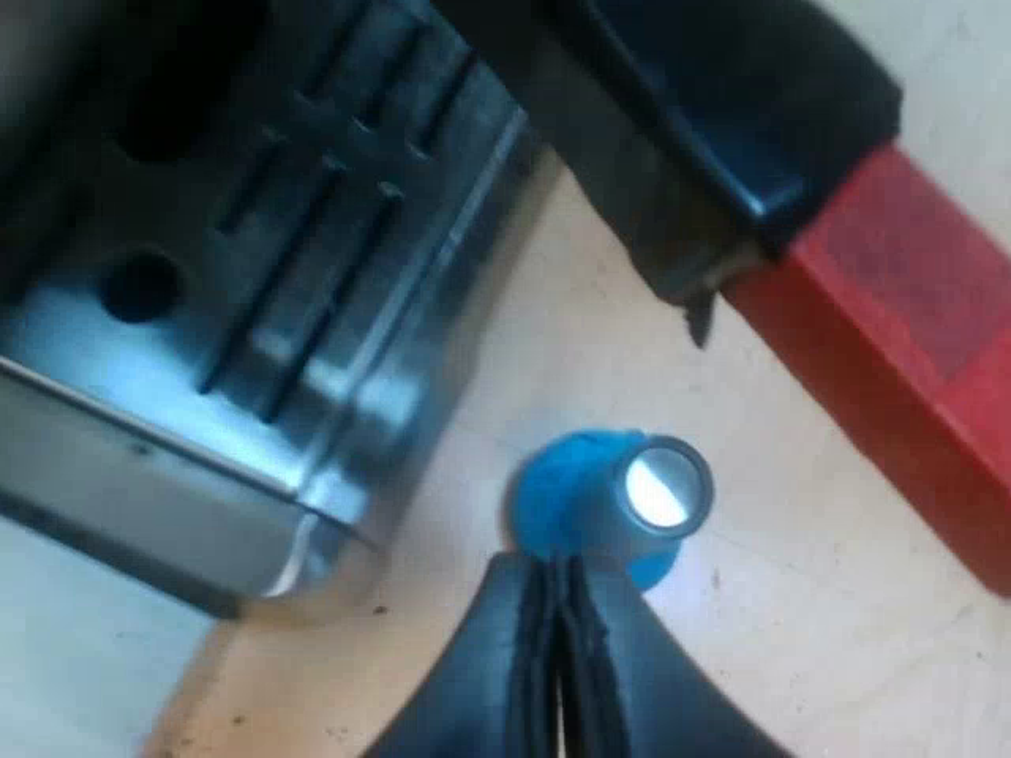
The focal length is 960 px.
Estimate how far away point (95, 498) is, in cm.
21.2
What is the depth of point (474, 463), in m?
0.281
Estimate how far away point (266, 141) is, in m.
0.235
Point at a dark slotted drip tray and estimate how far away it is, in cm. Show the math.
Location: (244, 259)
Endpoints: (56, 123), (463, 297)
Size in pixels = √((463 - 56)² + (297 - 123)²) = 443 px
Physical size ≈ 10.4 cm
Distance from the camera = focal length × physical size / size in pixels = 960 × 10.4 / 443 = 22.5 cm
